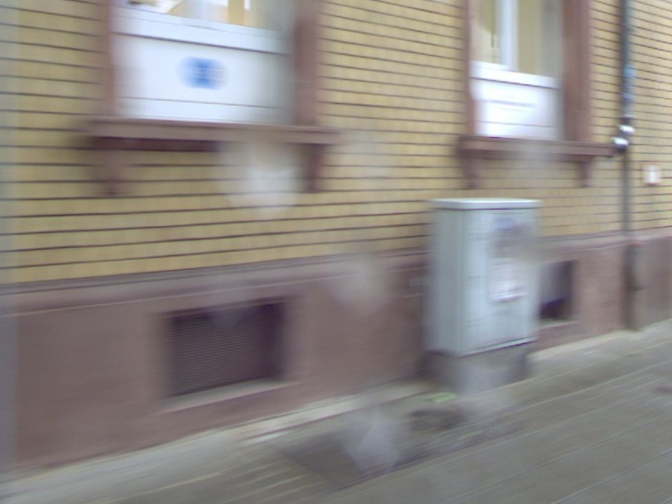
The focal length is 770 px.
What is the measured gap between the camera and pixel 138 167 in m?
3.99

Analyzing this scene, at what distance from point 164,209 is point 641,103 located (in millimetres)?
4895

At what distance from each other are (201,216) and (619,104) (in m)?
4.39

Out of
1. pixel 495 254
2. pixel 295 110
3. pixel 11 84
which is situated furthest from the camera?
pixel 495 254

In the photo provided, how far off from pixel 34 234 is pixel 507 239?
2994 mm

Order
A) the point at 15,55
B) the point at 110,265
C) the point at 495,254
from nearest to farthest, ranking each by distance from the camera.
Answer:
the point at 15,55, the point at 110,265, the point at 495,254

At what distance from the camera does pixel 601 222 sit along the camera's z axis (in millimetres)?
6765

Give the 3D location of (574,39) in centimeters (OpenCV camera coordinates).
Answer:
(207, -178, 650)

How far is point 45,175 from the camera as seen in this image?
3702 millimetres

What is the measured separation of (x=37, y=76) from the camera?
3620mm

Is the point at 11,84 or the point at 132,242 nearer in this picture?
the point at 11,84

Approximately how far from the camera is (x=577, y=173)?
257 inches

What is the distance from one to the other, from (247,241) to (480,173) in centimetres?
202

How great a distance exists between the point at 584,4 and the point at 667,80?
57.3 inches

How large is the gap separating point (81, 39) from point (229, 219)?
4.03 feet

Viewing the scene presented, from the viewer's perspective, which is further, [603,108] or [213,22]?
[603,108]

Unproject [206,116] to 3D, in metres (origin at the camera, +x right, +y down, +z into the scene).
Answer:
(-0.75, -0.76, 4.41)

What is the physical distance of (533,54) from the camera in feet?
22.8

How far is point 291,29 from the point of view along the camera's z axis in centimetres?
468

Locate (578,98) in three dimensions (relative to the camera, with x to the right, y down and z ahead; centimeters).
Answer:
(210, -128, 653)

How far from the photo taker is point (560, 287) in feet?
21.5

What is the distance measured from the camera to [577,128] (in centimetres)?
656

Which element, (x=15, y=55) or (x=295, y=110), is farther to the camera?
(x=295, y=110)
